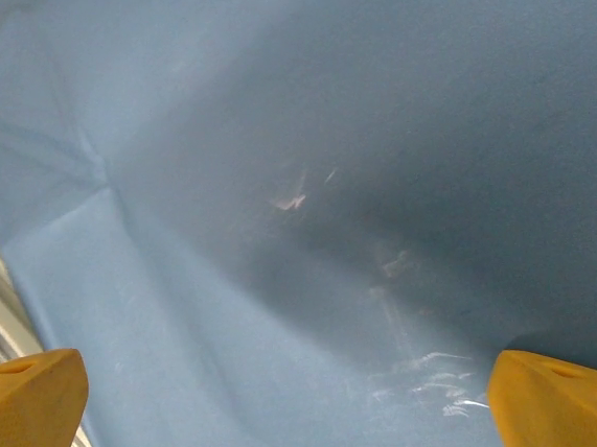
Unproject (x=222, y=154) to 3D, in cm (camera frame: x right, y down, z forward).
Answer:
(-2.2, -2.0, 11.8)

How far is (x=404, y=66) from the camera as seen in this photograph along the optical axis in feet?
0.294

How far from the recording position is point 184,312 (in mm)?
140

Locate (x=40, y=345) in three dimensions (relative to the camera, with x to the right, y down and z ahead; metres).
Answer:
(-0.131, 0.062, 0.204)

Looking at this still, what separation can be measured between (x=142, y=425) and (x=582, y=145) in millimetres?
180

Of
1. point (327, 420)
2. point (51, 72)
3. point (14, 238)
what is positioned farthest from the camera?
point (14, 238)

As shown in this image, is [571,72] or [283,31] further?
[283,31]

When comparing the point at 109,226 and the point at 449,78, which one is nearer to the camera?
the point at 449,78

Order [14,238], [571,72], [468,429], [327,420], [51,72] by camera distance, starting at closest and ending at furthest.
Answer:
[571,72], [468,429], [327,420], [51,72], [14,238]

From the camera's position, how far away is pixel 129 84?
0.131m

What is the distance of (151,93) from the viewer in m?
0.127

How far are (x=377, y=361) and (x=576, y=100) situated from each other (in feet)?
0.241

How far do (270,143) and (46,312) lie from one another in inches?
5.98

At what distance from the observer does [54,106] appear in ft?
0.504

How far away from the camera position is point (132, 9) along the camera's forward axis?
0.123 meters

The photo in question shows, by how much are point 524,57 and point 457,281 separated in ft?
0.157

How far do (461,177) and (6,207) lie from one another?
19.8cm

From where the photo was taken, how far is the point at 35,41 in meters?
0.151

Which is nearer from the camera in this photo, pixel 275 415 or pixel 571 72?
pixel 571 72

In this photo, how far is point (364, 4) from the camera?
91 millimetres

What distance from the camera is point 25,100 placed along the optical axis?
0.530 ft

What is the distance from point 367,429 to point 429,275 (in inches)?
1.96

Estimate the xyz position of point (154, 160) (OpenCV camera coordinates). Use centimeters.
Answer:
(-4.7, -2.1, 13.2)
